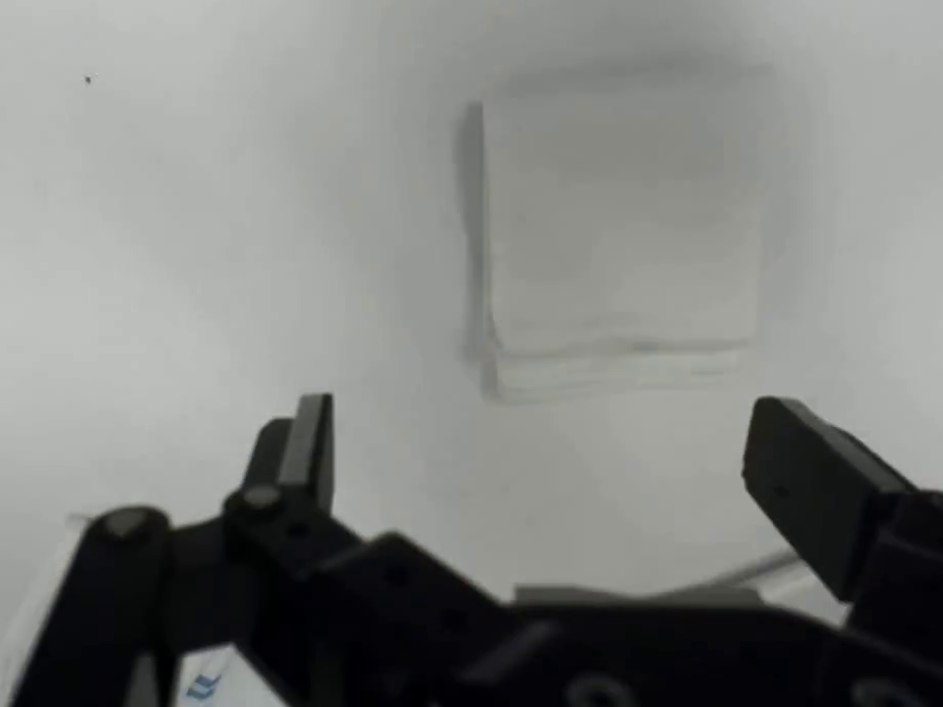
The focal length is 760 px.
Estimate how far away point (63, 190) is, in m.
0.436
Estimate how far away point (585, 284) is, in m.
0.439
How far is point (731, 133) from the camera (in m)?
0.403
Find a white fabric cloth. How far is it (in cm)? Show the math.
Pixel: (625, 157)
Edge pixels: (622, 77), (631, 385)
Span in the image = √((631 - 622)² + (385 - 77)²) = 308 px
Physical span ≈ 18.1 cm
Distance from the camera = focal length × physical span / span in the image = 760 × 18.1 / 308 = 44.7 cm
